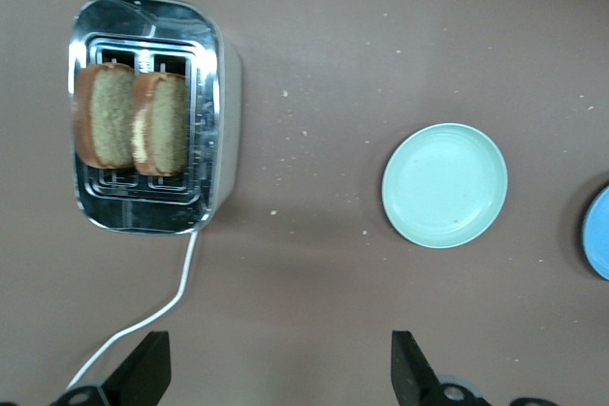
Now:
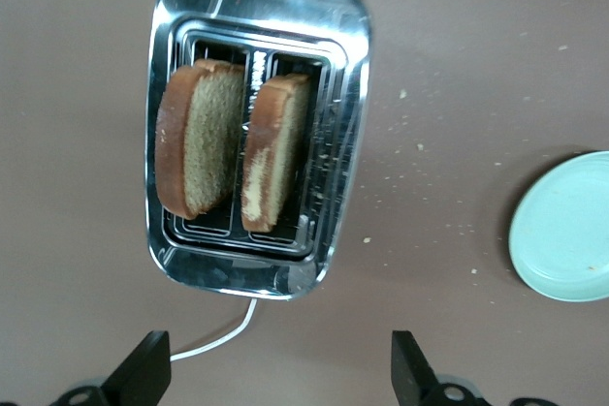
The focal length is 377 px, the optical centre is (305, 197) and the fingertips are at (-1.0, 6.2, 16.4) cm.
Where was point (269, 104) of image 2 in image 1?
[144, 82]
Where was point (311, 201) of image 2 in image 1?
[192, 156]
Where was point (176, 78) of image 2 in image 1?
[84, 71]
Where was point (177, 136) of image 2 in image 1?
[84, 105]
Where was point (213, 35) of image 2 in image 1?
[112, 46]
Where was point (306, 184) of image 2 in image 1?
[188, 145]
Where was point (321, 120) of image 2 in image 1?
[190, 98]
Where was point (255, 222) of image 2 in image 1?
[144, 164]
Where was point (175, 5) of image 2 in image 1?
[85, 28]
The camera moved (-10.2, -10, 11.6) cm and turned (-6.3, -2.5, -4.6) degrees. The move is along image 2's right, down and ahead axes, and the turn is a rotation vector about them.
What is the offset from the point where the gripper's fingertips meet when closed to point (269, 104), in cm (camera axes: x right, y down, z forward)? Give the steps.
Match in image 1: (144, 82)
Lens distortion: small
Without the rotation = (144, 82) rotated by (6.3, 2.5, 4.6) degrees = (168, 25)
Shift in x = 168 - 269 = -101 px
Pixels from centre = 168 - 305 = -137 px
Depth = (focal length × move right - pixels from centre × move ahead) / shift = (377 × (-10.2) - (-137) × 11.6) / (-101) = (-3845.4 - (-1589.2)) / (-101) = -2256.2 / (-101) = 22.3 cm
Right of the camera = (x - centre x) × depth / focal length = (269 - 305) × 22.3 / 377 = -2.1 cm
Down from the camera = (y - centre y) × depth / focal length = (104 - 197) × 22.3 / 377 = -5.5 cm
From the fingertips = (right, down, depth) - fingertips = (-2.1, -5.5, 22.3) - (-1.0, 6.2, 16.4) = (-1.1, -11.7, 5.9) cm
Between the fingers? no
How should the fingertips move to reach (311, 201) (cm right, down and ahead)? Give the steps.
Match in image 1: (192, 156)
Lens distortion: small
Without the rotation = (192, 156) rotated by (6.3, 2.5, 4.6) degrees = (213, 106)
Shift in x = 213 - 311 = -98 px
Pixels from centre = 213 - 305 = -92 px
Depth = (focal length × move right - pixels from centre × move ahead) / shift = (377 × (-10.2) - (-92) × 11.6) / (-98) = (-3845.4 - (-1067.2)) / (-98) = -2778.2 / (-98) = 28.3 cm
Right of the camera = (x - centre x) × depth / focal length = (311 - 305) × 28.3 / 377 = 0.5 cm
Down from the camera = (y - centre y) × depth / focal length = (201 - 197) × 28.3 / 377 = 0.3 cm
From the fingertips = (right, down, depth) - fingertips = (0.5, 0.3, 28.3) - (-1.0, 6.2, 16.4) = (1.5, -5.9, 11.9) cm
Between the fingers? no
